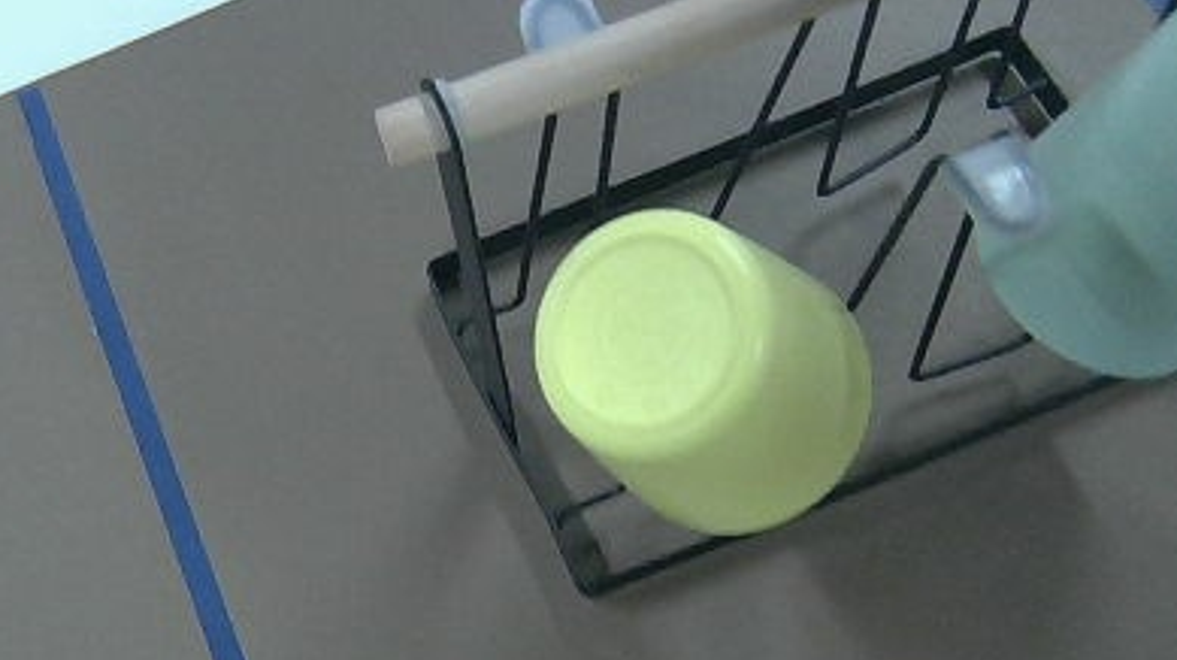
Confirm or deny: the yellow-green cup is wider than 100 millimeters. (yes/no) no
